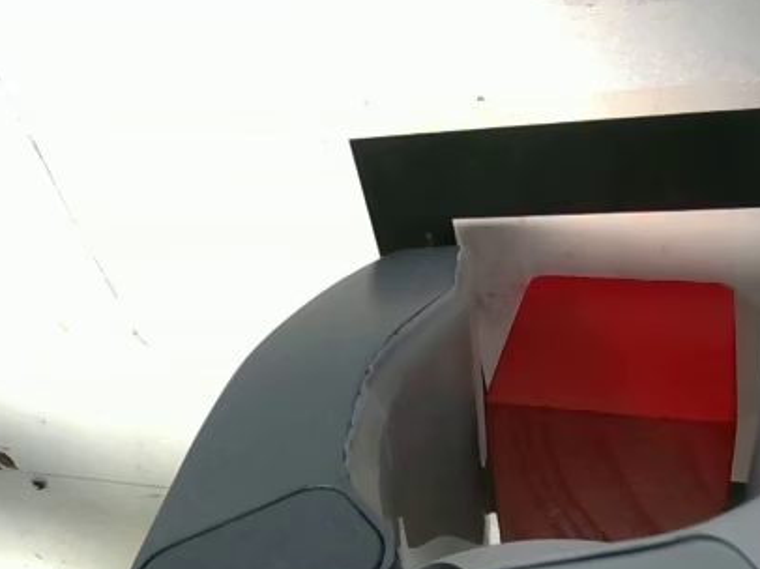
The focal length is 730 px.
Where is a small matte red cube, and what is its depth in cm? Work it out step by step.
Pixel: (613, 386)
Edges: (487, 408), (736, 408)
Span in pixels = 736 - 487 = 249 px
Actual span ~ 4.0 cm
Depth = focal length * actual span / span in pixels = 730 * 4.0 / 249 = 11.7 cm
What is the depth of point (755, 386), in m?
0.153
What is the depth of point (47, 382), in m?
0.220
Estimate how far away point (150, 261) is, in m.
0.179
